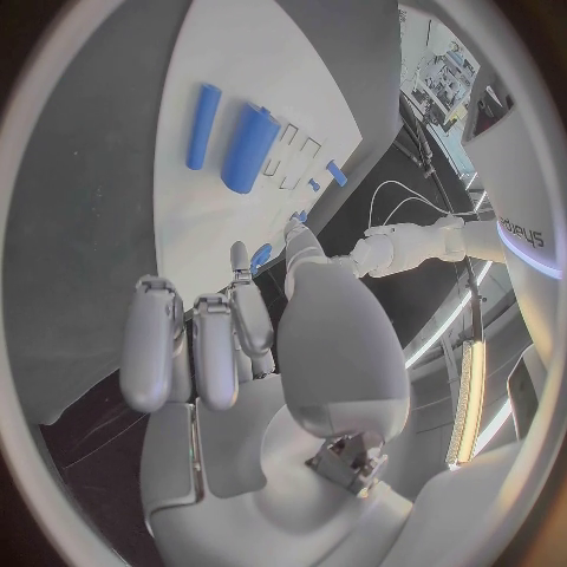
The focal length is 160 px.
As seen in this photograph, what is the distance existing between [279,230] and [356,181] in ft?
1.410

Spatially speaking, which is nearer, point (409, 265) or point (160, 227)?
point (160, 227)

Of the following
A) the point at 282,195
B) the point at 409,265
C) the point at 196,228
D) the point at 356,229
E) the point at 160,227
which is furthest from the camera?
the point at 356,229

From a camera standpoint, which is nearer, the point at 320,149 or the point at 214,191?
the point at 214,191

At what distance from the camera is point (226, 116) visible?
9.7 cm

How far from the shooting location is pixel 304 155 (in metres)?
0.203

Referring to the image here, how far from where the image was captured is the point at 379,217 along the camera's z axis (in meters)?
0.652

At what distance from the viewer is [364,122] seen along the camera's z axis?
0.237 meters

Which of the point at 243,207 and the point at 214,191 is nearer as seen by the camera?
the point at 214,191

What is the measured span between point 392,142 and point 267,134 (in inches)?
28.79

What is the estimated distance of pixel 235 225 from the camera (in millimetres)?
232

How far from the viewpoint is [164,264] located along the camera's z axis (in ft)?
0.557

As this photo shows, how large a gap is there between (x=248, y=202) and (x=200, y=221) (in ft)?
0.239

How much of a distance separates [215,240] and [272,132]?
0.154 meters

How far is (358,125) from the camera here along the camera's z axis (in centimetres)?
23.4

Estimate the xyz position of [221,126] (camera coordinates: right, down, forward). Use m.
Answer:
(-0.046, -0.102, 0.102)

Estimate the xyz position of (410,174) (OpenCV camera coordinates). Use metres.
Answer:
(0.598, -0.395, 0.511)

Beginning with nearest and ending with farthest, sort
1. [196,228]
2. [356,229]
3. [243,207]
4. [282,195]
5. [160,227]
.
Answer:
1. [160,227]
2. [196,228]
3. [243,207]
4. [282,195]
5. [356,229]

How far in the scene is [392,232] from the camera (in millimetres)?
379

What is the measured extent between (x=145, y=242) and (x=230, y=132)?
11.9cm

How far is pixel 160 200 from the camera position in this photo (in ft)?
0.359

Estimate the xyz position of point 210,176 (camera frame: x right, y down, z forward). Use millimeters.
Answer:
(-66, -83, 135)

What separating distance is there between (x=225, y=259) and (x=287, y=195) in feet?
0.484
